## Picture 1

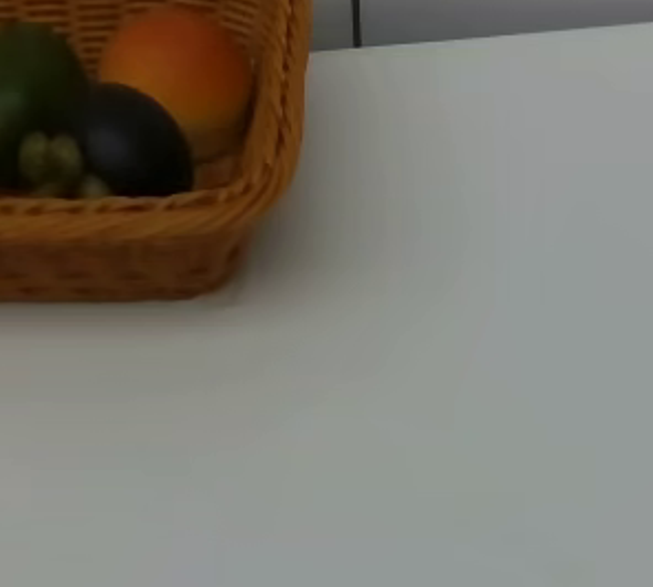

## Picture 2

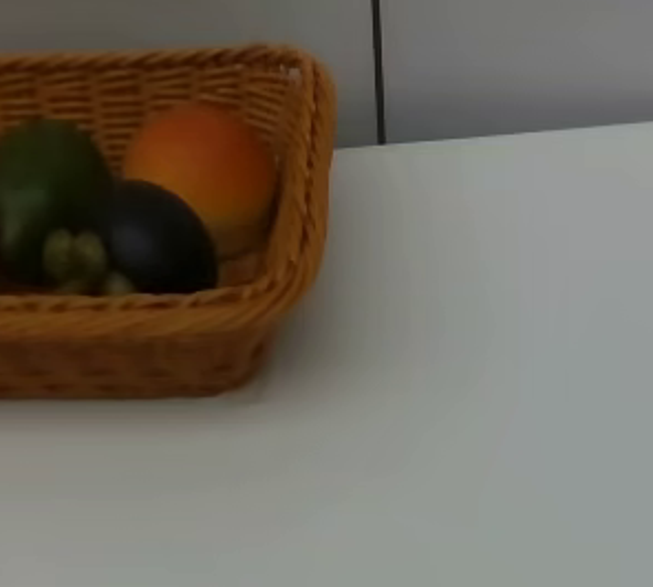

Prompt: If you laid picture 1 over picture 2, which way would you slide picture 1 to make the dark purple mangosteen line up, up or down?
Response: down

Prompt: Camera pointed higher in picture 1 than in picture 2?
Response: no

